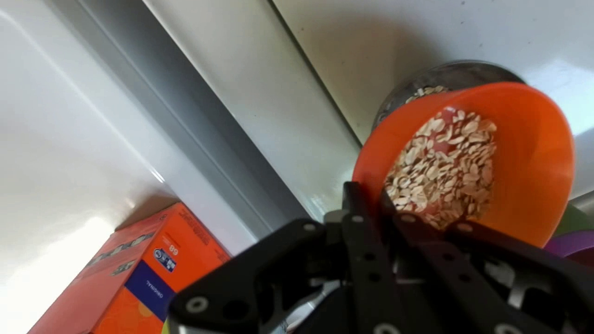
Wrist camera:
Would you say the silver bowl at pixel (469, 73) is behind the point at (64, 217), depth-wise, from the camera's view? No.
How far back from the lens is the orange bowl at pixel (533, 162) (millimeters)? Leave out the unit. 193
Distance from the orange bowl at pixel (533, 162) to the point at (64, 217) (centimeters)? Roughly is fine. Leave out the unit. 45
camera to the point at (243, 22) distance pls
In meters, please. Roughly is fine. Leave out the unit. 0.28
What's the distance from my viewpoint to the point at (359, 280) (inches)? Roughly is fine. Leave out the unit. 3
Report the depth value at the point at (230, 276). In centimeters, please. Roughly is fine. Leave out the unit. 10
